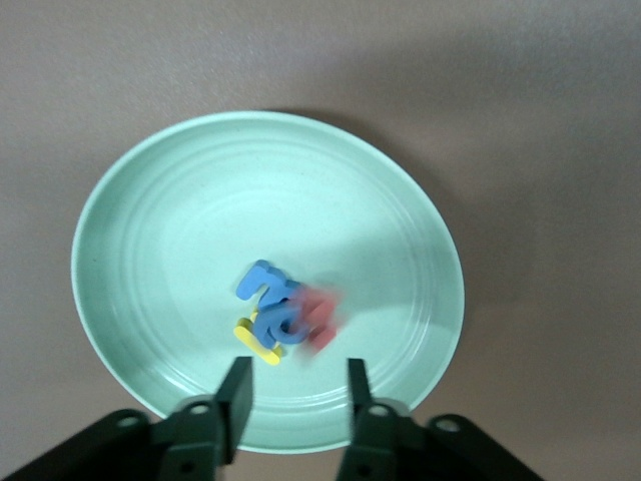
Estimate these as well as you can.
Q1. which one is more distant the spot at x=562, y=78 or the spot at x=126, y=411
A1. spot at x=562, y=78

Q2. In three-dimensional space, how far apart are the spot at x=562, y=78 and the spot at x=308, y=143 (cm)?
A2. 11.7

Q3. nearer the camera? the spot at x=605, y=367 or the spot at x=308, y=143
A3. spot at x=308, y=143

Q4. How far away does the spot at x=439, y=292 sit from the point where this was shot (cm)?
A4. 19.8

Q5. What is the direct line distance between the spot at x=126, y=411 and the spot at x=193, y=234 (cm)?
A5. 11.3

